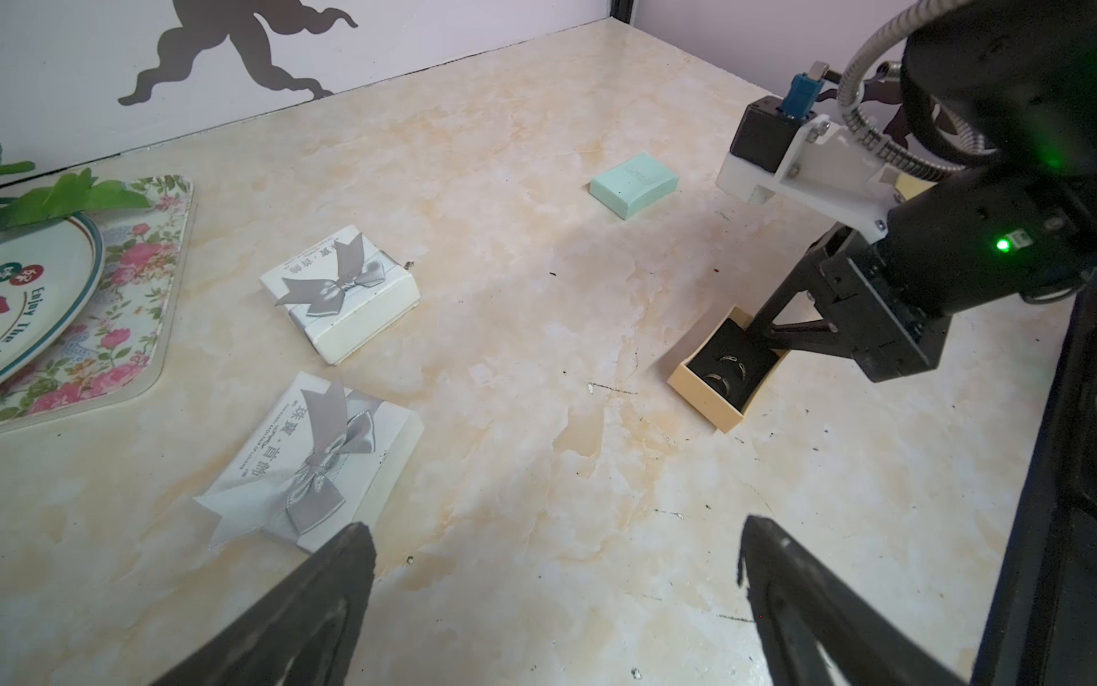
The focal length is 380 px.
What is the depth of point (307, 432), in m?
0.200
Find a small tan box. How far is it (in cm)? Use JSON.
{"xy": [691, 387], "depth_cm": 25.9}
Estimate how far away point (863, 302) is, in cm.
18.5
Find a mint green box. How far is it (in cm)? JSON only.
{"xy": [634, 184], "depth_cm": 38.1}
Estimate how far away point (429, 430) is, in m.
0.245
